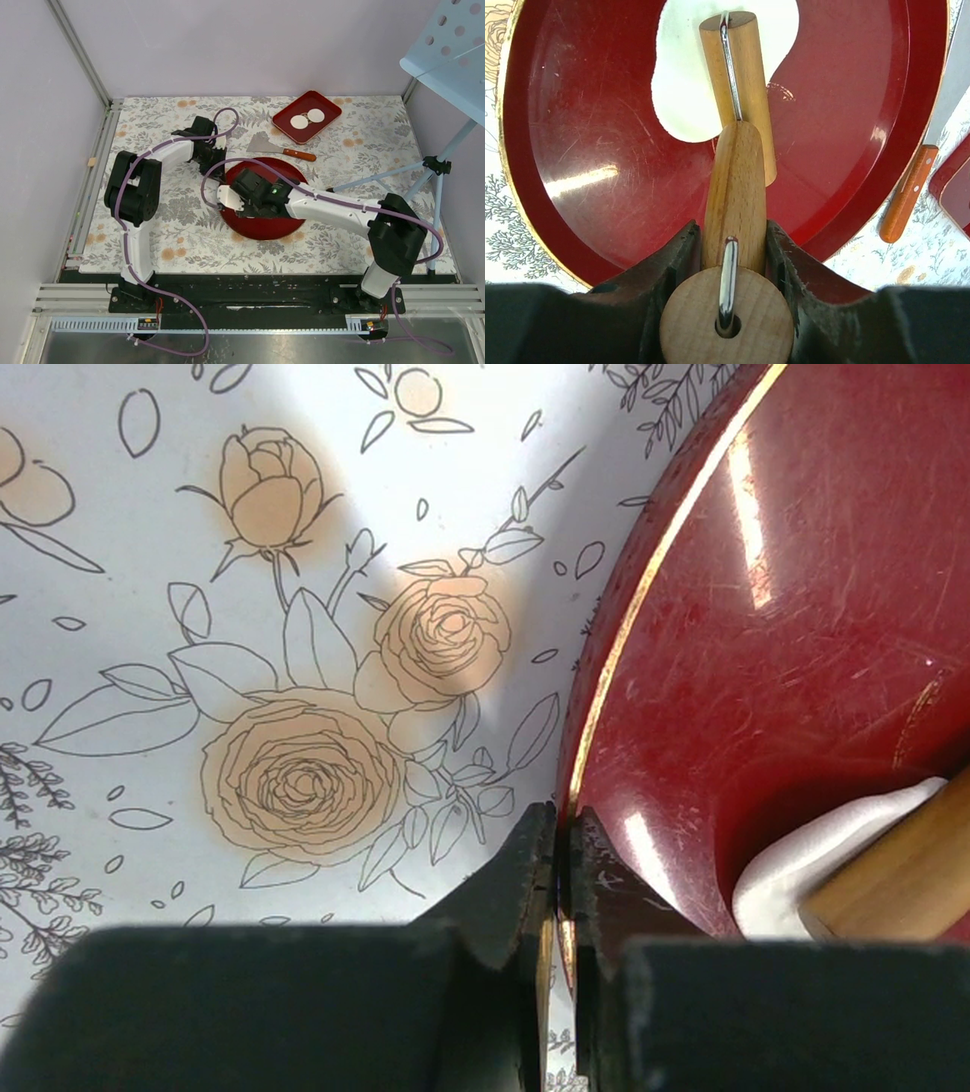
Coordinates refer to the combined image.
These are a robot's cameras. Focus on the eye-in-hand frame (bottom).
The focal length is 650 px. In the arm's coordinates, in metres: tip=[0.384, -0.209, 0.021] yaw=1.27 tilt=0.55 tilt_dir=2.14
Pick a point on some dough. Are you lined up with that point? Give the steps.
Dough: pixel (821, 850)
Spot straight below the gripper: (545, 794)
Gap right in the image ≈ 0.075 m
Gap up in the image ≈ -0.026 m
Image right, in the arm's axes = (cos(yaw), sin(yaw)) = (cos(1.27), sin(1.27)) = (0.296, 0.955)
Image up, in the arm's axes = (-sin(yaw), cos(yaw)) = (-0.955, 0.296)
Move = gap right × image right + gap up × image up = 0.075 × (0.296, 0.955) + (-0.026) × (-0.955, 0.296) = (0.047, 0.064) m
Goal = tip + move = (0.384, -0.209) + (0.047, 0.064) = (0.431, -0.145) m
Distance to move = √(0.047² + 0.064²) = 0.079 m
Lined up (within 0.02 m)? 0.079 ≥ 0.02, so no
